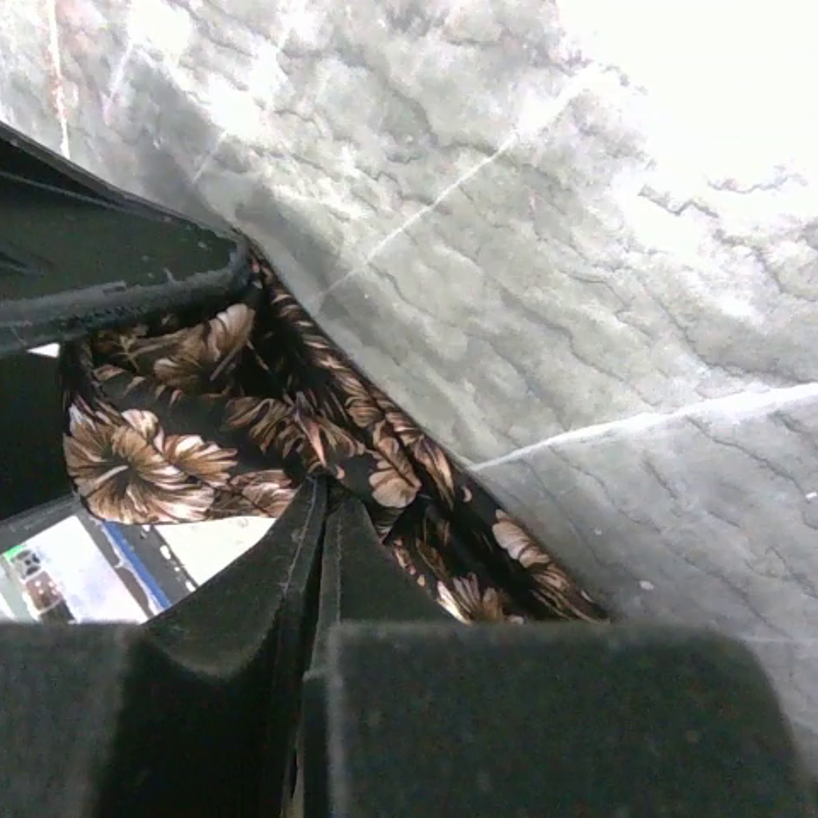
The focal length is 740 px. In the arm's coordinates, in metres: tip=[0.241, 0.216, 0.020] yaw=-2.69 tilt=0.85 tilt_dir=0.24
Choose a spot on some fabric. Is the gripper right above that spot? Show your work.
Fabric: pixel (220, 404)
Where the gripper would land: (373, 469)
Offset right in the picture ~ -0.016 m
Offset up in the picture ~ 0.021 m
Picture right, in the arm's axes = (cos(yaw), sin(yaw)) = (cos(-2.69), sin(-2.69)) = (-0.900, -0.436)
Picture up, in the arm's axes = (-sin(yaw), cos(yaw)) = (0.436, -0.900)
Move = offset right * picture right + offset up * picture up = -0.016 * (-0.900, -0.436) + 0.021 * (0.436, -0.900) = (0.024, -0.012) m
Target = tip + move = (0.241, 0.216) + (0.024, -0.012) = (0.265, 0.204) m
Distance to move = sqrt(0.024**2 + (-0.012)**2) = 0.027 m
Lined up (within 0.02 m)? 0.027 >= 0.02, so no
